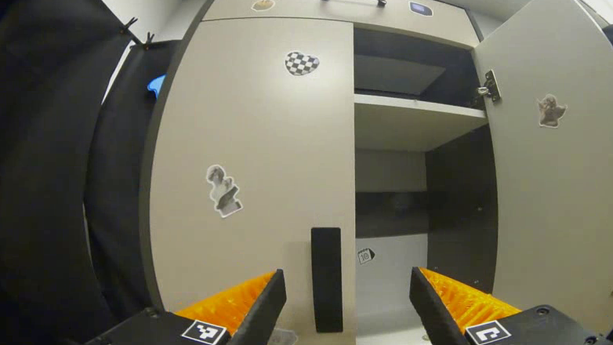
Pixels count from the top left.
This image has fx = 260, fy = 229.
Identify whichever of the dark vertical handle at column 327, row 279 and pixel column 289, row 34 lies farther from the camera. Pixel column 289, row 34.
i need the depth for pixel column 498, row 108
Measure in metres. 0.279 m.
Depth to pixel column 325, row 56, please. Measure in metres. 0.285 m.
